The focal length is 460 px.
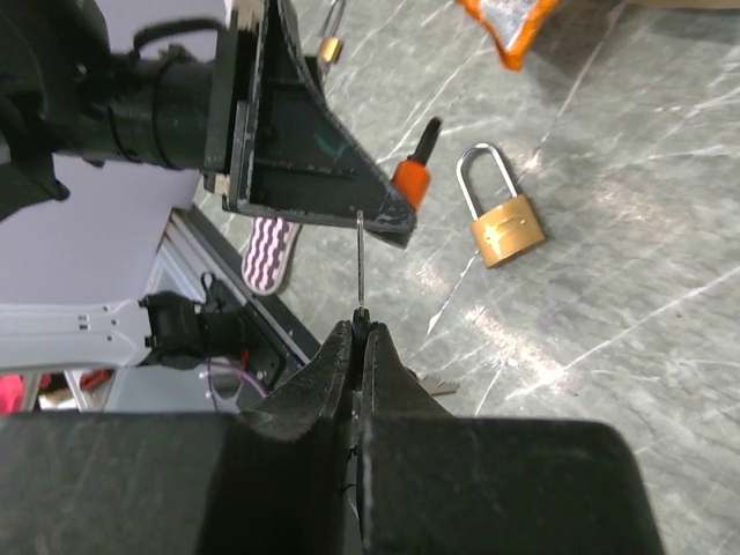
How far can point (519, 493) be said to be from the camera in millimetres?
30

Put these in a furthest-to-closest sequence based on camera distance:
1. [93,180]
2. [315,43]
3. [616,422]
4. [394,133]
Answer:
[93,180]
[315,43]
[394,133]
[616,422]

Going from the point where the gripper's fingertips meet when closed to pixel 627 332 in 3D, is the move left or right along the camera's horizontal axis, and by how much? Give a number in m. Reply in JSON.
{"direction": "right", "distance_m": 0.192}

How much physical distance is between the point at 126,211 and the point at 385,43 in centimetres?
50.7

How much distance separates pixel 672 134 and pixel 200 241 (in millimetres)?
651

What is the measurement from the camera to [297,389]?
0.089 m

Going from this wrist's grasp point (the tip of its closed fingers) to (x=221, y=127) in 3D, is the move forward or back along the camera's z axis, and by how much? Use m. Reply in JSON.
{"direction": "forward", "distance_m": 0.061}

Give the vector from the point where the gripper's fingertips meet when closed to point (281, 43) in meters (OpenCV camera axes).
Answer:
(-0.039, -0.125, 0.059)

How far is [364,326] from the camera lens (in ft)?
0.444

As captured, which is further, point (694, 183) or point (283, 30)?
point (694, 183)

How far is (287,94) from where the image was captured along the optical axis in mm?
215

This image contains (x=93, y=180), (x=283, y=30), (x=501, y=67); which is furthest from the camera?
(x=93, y=180)

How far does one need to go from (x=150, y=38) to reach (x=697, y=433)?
0.413 m

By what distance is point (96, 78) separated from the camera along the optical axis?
0.716 feet

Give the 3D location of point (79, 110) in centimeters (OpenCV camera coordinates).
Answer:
(-14.8, -8.1, 22.2)

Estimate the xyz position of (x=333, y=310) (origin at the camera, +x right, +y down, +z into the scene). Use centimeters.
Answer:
(-5.3, 4.2, 53.5)

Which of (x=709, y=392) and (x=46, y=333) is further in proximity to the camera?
(x=46, y=333)

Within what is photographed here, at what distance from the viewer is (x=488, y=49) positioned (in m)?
0.431

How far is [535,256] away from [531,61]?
0.573 feet

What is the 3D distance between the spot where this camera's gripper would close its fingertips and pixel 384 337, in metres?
0.024

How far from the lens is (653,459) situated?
0.322m

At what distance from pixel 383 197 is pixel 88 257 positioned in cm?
71.2

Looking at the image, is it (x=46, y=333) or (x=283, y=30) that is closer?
(x=283, y=30)

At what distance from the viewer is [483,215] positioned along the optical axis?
15.83 inches

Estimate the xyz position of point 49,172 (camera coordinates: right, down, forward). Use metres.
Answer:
(-0.177, -0.055, 0.242)

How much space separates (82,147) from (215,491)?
0.262 metres

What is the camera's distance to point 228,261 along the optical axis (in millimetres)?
684
